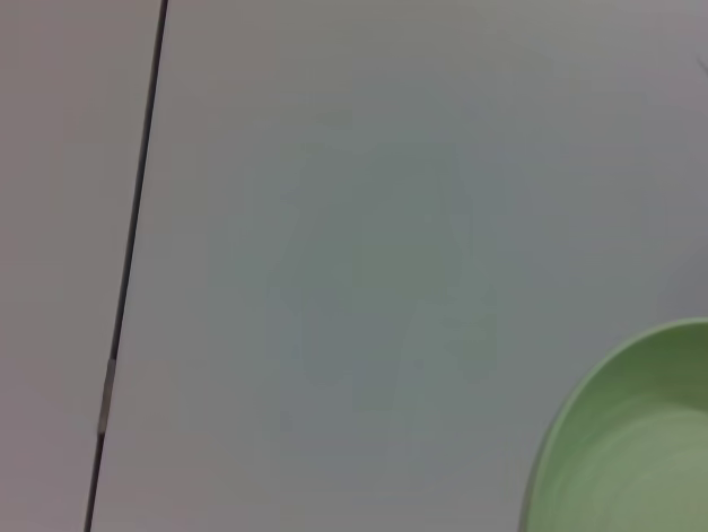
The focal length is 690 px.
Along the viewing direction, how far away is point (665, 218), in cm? 49.0 cm
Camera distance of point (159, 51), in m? 0.443 m
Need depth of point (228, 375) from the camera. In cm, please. 43.4 cm
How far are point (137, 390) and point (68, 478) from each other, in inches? 2.6 in
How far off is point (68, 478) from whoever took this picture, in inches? 16.4 in
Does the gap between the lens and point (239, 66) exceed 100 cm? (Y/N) N
